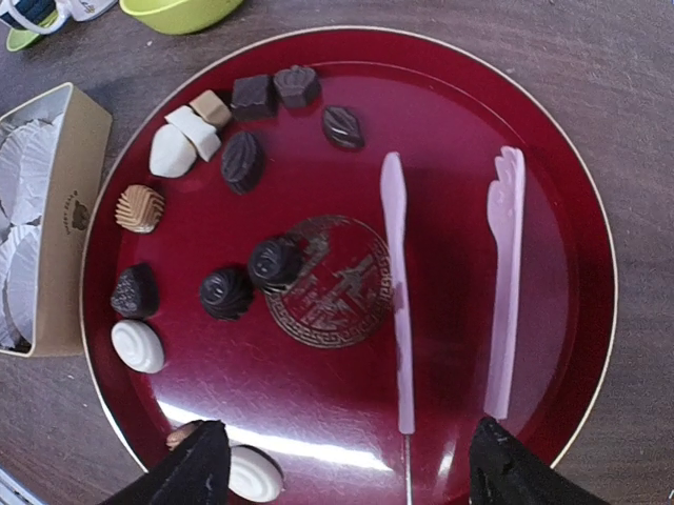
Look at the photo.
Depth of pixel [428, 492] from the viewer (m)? 0.159 m
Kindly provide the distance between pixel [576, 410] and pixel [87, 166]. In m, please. 0.335 m
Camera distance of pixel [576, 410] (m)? 0.140 m
